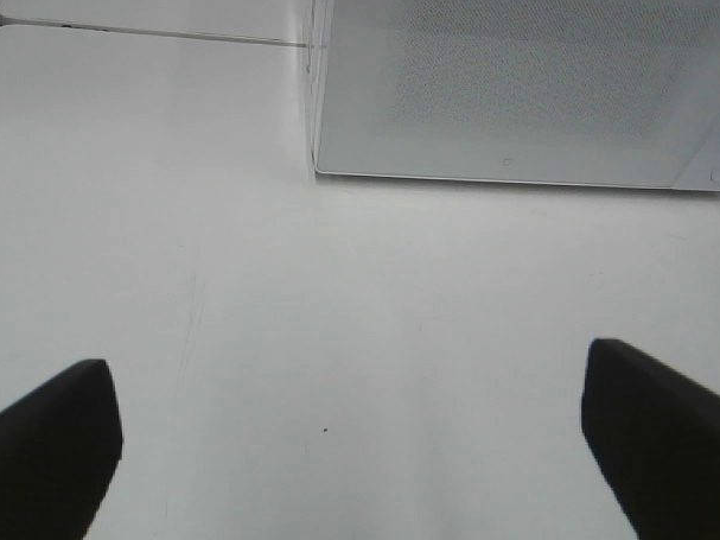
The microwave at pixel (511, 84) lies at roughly 40.7 centimetres from the camera.
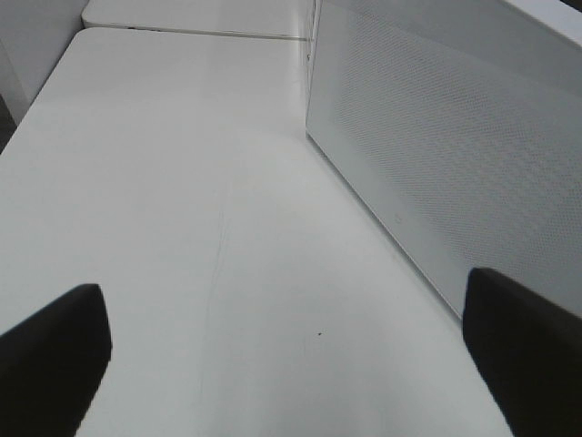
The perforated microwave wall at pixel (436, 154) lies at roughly 36.4 centimetres from the camera.
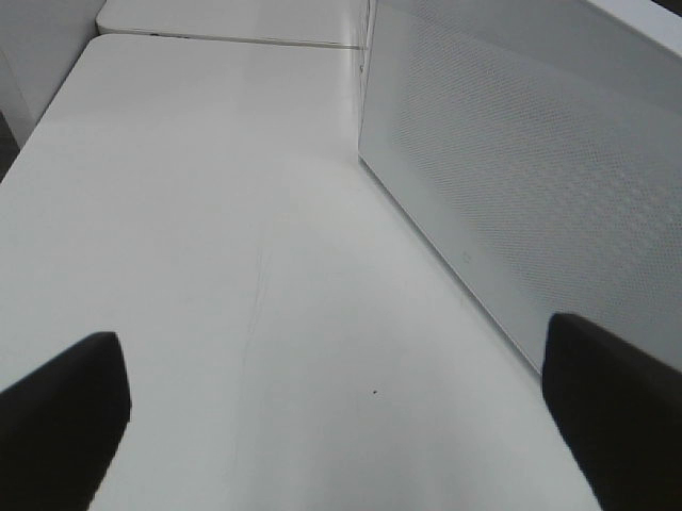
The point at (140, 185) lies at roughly 53.9 centimetres from the camera.
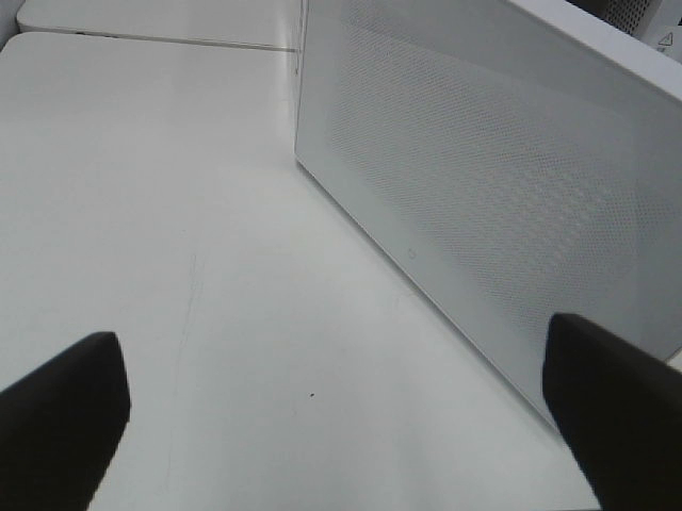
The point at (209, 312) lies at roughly 37.3 centimetres from the camera.
